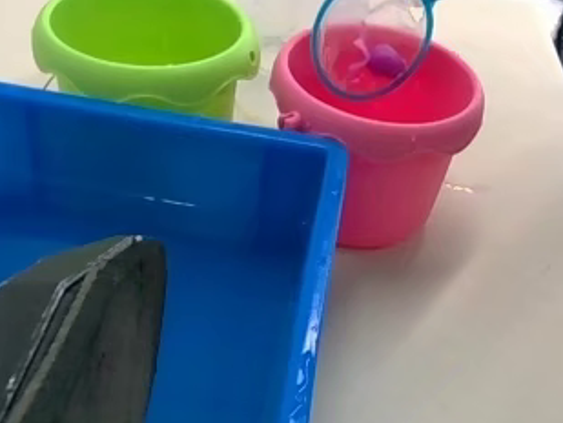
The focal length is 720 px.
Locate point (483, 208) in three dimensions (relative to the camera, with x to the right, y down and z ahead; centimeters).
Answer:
(13.1, -0.1, 45.4)

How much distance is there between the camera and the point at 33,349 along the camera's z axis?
0.06 metres

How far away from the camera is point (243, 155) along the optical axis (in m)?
0.35

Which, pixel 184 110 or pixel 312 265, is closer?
pixel 312 265

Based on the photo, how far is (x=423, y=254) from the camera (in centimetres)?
41.1

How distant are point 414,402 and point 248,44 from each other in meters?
0.21

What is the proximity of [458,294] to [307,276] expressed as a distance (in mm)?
141

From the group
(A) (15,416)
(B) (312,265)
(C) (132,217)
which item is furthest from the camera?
(C) (132,217)

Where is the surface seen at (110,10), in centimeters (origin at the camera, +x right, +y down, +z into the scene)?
(-10.1, -11.9, 43.6)

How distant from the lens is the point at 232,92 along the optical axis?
0.41 metres

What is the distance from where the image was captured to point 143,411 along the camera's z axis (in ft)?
0.29

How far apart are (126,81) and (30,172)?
6.9 cm

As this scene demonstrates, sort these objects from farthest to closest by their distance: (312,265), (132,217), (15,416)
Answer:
(132,217)
(312,265)
(15,416)

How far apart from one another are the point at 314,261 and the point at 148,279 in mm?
197

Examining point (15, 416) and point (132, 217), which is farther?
point (132, 217)

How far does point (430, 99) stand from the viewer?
1.372 ft

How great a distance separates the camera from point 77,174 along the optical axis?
0.37 m

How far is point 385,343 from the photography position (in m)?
0.35

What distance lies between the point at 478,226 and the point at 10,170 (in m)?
0.27

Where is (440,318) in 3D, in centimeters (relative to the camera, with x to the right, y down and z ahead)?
(8.4, 5.7, 37.3)

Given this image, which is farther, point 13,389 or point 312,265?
point 312,265

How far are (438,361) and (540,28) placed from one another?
49.7 cm

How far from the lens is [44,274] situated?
0.249 feet
